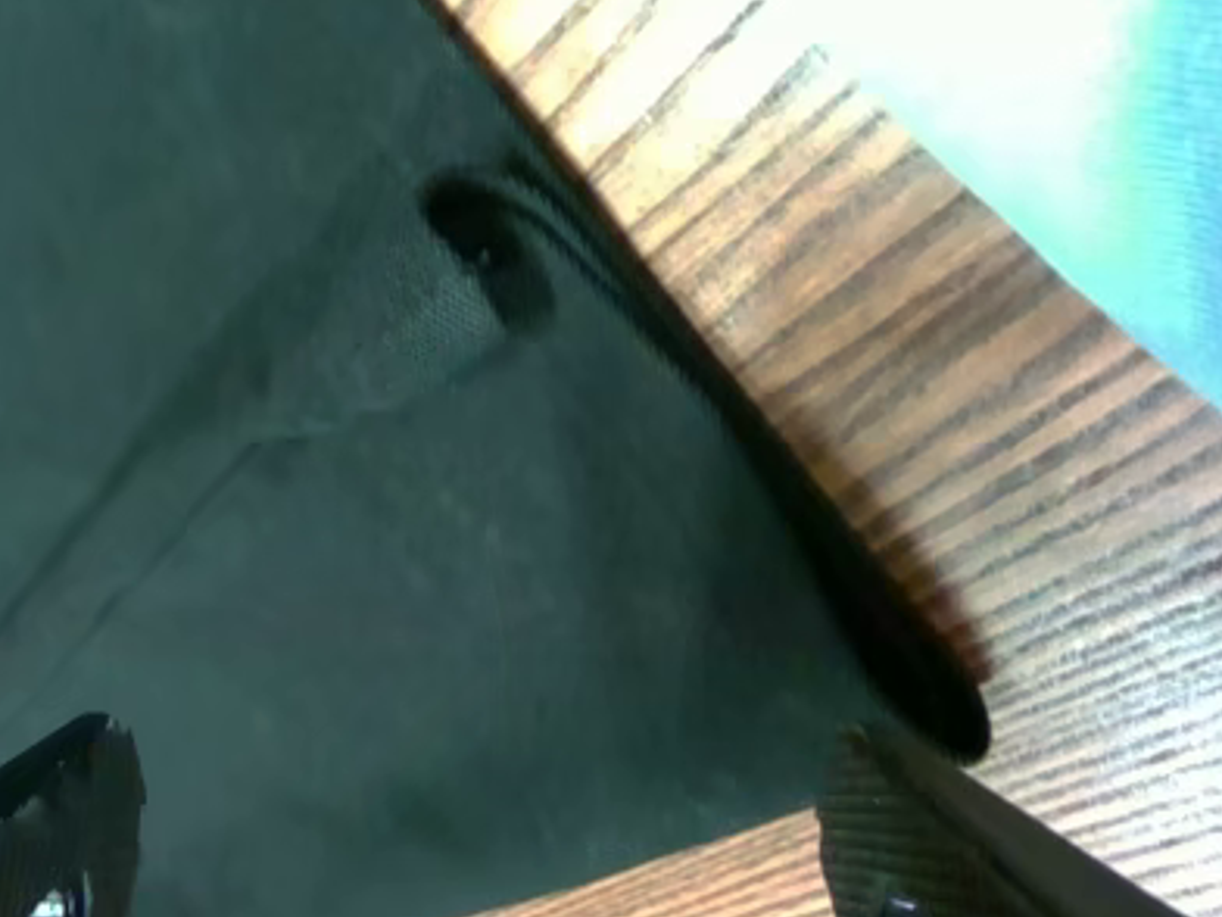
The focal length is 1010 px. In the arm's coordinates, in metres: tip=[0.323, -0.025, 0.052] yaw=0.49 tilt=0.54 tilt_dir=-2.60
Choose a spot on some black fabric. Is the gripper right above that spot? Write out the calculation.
Black fabric: pixel (135, 388)
Going straight down, the gripper lands at: (705, 483)
Gap right in the picture ≈ -0.121 m
Gap up in the picture ≈ -0.017 m, after correcting for the viewing angle (in raw pixels, the point is above the landing spot)
Picture right, in the arm's axes = (cos(yaw), sin(yaw)) = (cos(0.49), sin(0.49)) = (0.882, 0.471)
Picture up, in the arm's axes = (-sin(yaw), cos(yaw)) = (-0.471, 0.882)
Move = gap right × picture right + gap up × picture up = -0.121 × (0.882, 0.471) + (-0.017) × (-0.471, 0.882) = (-0.099, -0.072) m
Target = tip + move = (0.323, -0.025) + (-0.099, -0.072) = (0.224, -0.097) m
Length of the move = √((-0.099)² + (-0.072)²) = 0.122 m
Lined up (within 0.02 m)? 0.122 ≥ 0.02, so no
